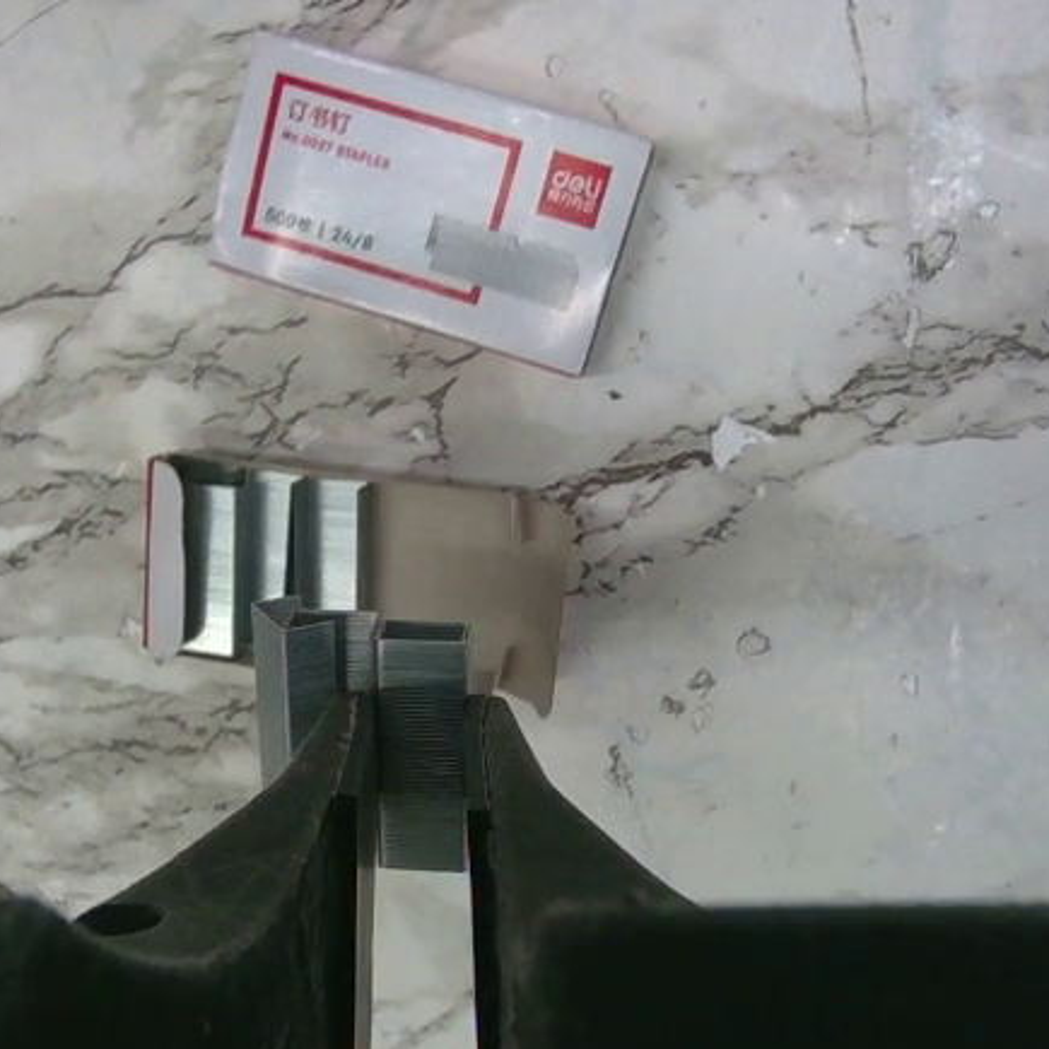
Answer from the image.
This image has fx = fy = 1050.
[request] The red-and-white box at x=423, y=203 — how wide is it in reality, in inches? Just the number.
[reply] 1.5
